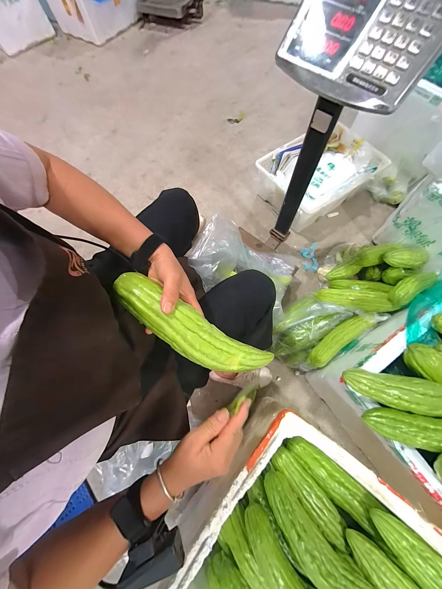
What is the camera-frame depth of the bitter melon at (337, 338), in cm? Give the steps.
Edges: (309, 365), (371, 314)
Physical span across the line of sight ≈ 26.2 cm
Apparent span = √((371 − 309)² + (365 − 314)²) = 80 px
Focal length ≈ 200 px
Depth = focal length × physical span ÷ apparent span = 200 × 26.2 ÷ 80 = 65.5 cm
